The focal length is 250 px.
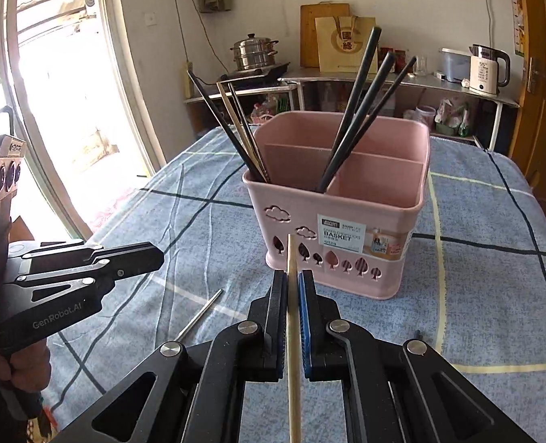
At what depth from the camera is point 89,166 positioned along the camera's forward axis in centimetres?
306.8

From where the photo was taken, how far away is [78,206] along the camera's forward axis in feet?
7.063

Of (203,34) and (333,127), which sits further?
(203,34)

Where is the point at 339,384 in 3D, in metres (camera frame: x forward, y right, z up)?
(0.163, 0.051, -0.131)

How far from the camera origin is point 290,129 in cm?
24.8

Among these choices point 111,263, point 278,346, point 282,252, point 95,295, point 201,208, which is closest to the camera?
point 278,346

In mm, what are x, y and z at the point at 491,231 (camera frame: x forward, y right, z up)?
(229, 282, -15)

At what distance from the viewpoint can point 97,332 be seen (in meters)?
0.226

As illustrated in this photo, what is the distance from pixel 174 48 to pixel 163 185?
1234 millimetres

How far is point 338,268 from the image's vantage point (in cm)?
22.3

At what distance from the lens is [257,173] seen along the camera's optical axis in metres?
0.218

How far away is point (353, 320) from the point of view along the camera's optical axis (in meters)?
0.204

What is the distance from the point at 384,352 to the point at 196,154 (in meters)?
0.565

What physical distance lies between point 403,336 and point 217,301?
18.5cm

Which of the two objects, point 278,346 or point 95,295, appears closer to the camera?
point 278,346

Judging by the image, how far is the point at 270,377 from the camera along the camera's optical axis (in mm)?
65

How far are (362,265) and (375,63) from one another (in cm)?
123.6
